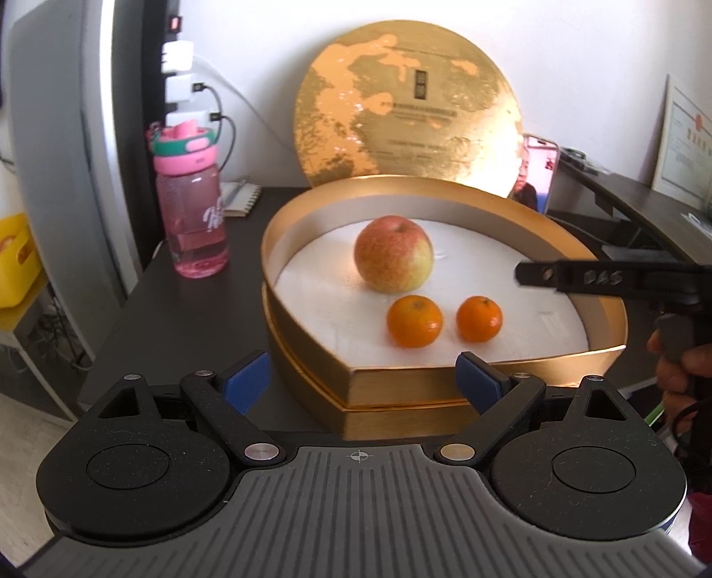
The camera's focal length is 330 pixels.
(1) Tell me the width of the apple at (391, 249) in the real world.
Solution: Just about 3.0 in.
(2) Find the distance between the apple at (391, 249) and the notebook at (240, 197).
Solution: It comes to 12.6 in.
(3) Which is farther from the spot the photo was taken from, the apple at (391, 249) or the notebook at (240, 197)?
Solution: That's the notebook.
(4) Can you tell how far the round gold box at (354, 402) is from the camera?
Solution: 7.6 in from the camera.
